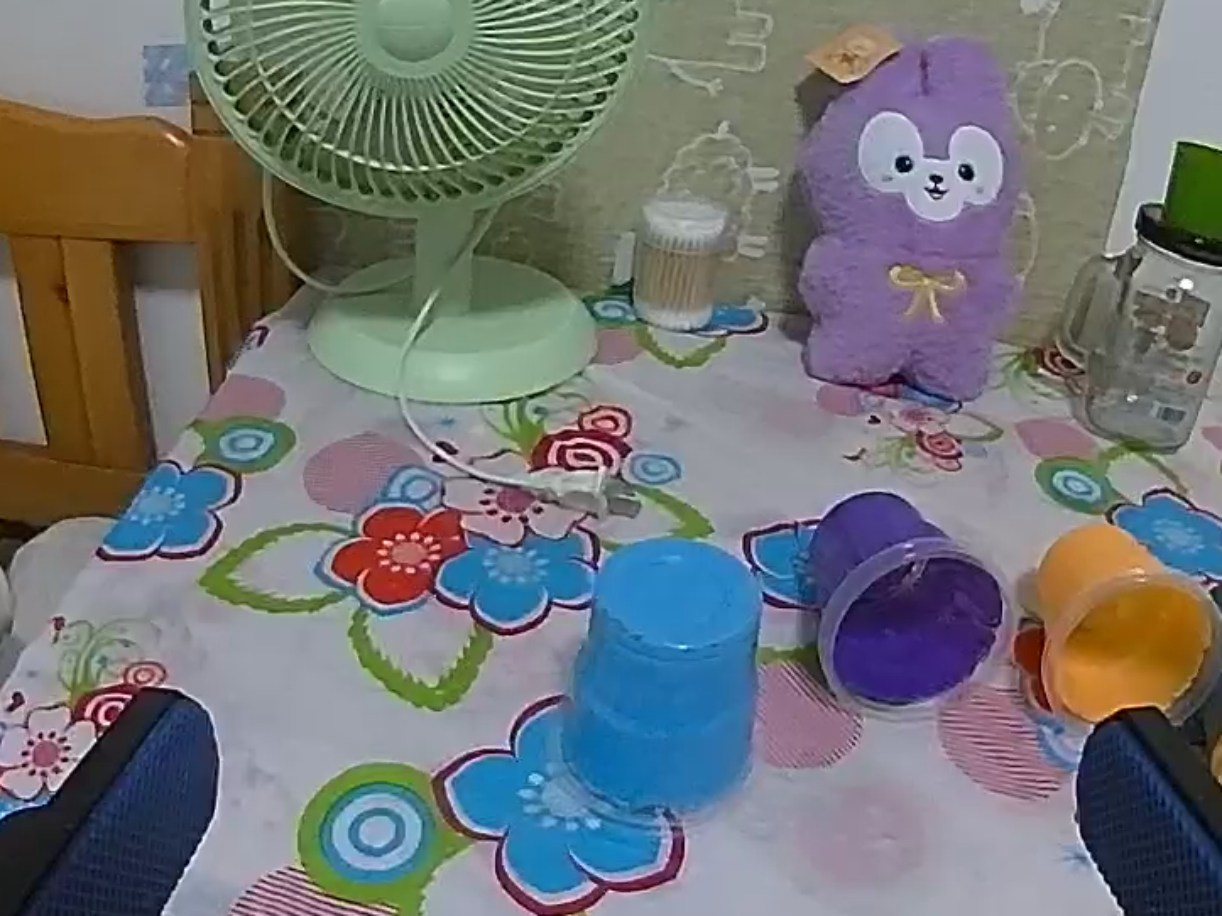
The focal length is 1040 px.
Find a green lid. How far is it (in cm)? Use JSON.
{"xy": [1207, 193], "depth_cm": 52.9}
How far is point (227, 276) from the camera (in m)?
0.668
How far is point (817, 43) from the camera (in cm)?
63.4
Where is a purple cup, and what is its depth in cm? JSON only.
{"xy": [906, 605], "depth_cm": 40.4}
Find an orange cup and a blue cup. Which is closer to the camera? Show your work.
Orange cup: at (1133, 636), depth: about 40.9 cm
Blue cup: at (663, 673), depth: about 30.3 cm
Depths: 30.3 < 40.9
Closer to the camera: blue cup
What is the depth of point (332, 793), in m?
0.324
